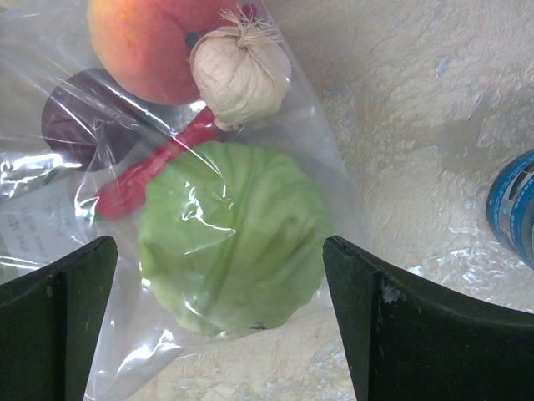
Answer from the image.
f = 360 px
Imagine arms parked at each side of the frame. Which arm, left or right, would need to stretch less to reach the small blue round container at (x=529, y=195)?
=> right
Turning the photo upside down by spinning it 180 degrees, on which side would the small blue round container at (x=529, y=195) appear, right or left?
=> left
